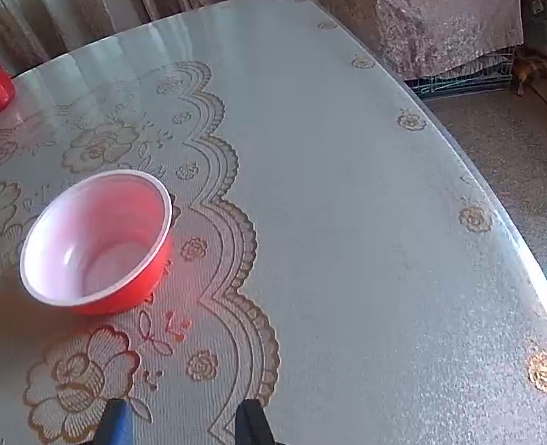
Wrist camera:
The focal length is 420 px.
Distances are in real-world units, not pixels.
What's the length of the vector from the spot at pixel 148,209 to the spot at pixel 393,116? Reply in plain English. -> Roughly 24.3 cm.
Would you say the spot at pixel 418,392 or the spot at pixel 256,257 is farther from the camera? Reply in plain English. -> The spot at pixel 256,257 lies farther out.
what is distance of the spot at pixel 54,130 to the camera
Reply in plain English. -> 46.3 cm, roughly.
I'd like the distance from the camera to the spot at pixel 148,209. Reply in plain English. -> It's about 28.8 cm away.
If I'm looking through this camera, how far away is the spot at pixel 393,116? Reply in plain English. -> Approximately 38.0 cm.
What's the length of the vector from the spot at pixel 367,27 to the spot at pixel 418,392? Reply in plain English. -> Best guess: 154.0 cm.
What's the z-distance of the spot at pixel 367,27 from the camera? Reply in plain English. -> Somewhere near 146.8 cm.
